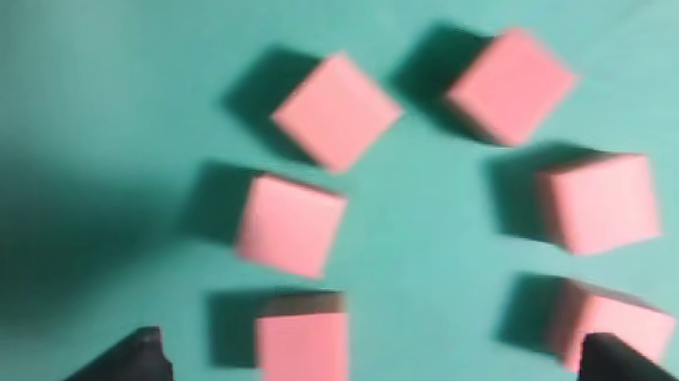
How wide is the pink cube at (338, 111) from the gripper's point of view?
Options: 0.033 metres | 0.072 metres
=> 0.033 metres
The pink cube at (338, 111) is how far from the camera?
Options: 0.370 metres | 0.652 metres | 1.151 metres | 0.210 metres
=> 0.210 metres
